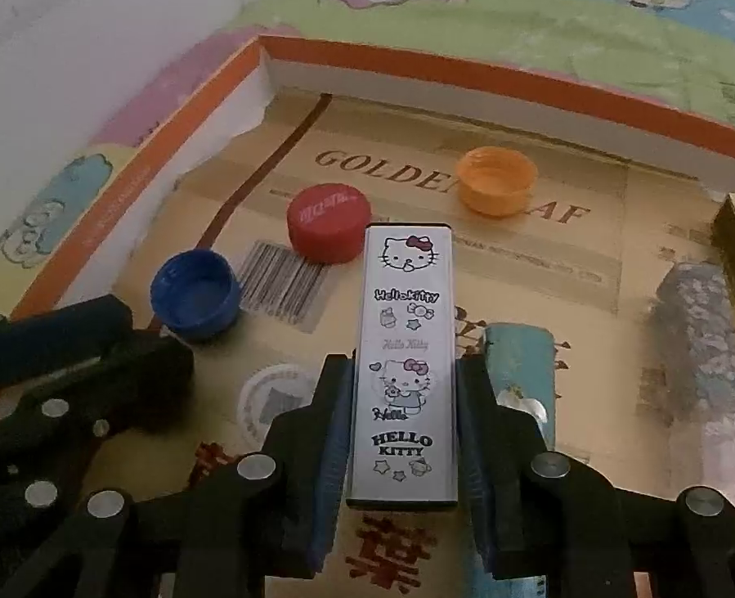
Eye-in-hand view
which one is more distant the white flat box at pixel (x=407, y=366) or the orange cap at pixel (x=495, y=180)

the orange cap

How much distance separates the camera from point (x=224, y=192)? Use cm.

20.0 cm

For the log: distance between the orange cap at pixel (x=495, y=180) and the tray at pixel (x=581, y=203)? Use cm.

3.7 cm

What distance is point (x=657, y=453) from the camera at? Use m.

0.129 m

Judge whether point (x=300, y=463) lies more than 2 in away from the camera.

yep

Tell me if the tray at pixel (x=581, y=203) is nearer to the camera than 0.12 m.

nope

